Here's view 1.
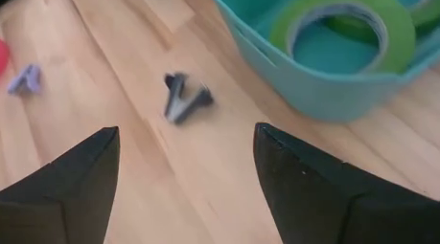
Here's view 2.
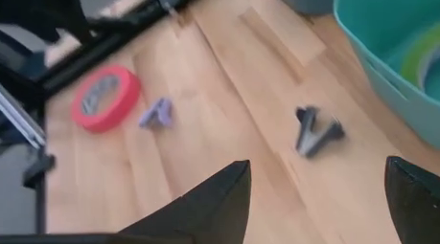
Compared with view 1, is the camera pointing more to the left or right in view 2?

left

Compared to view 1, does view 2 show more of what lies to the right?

no

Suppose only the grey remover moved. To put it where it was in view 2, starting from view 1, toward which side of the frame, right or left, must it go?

right

